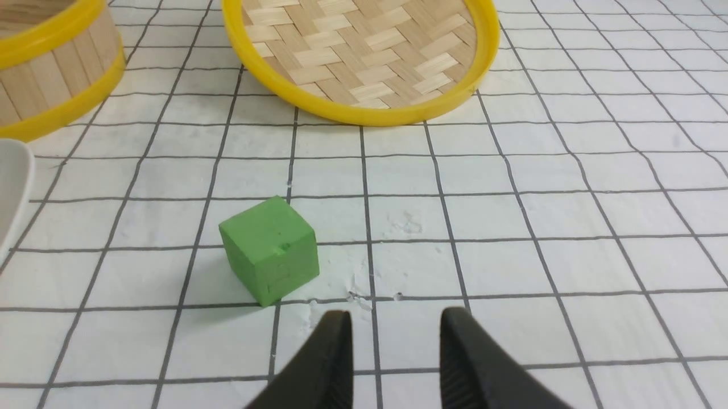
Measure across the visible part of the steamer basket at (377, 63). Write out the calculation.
Real size ≈ 19.4 cm
Edges: (243, 63), (491, 63)
Size in pixels = 491 - 243 = 248 px
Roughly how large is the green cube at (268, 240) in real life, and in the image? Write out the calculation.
Real size ≈ 4.7 cm
Edges: (252, 208), (293, 290)
Size in pixels = sqrt((293 - 252)^2 + (290 - 208)^2) = 92 px
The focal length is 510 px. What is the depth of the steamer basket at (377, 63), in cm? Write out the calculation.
Distance = focal length * real size / size in pixels = 510 * 19.4 / 248 = 39.9 cm
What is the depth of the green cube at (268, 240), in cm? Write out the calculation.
Distance = focal length * real size / size in pixels = 510 * 4.7 / 92 = 26.1 cm
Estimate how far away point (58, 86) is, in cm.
35.6
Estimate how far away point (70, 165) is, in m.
0.337
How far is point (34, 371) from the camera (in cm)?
23.1
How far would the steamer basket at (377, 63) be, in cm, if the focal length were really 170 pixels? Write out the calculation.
Distance = focal length * real size / size in pixels = 170 * 19.4 / 248 = 13.3 cm
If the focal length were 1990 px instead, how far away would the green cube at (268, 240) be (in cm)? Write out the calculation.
Distance = focal length * real size / size in pixels = 1990 * 4.7 / 92 = 101.7 cm
